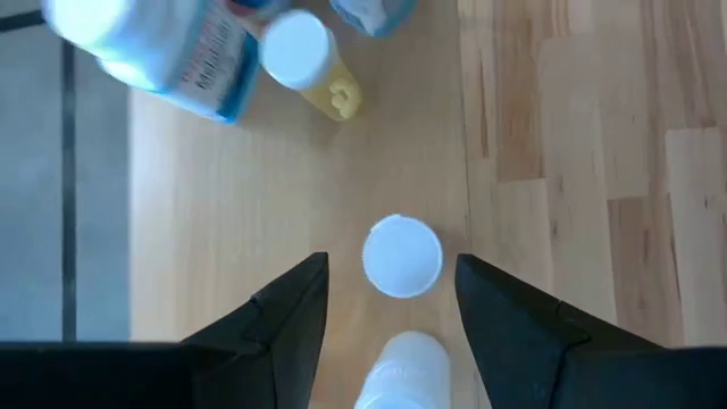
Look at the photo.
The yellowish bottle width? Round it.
Looks like 0.02 meters.

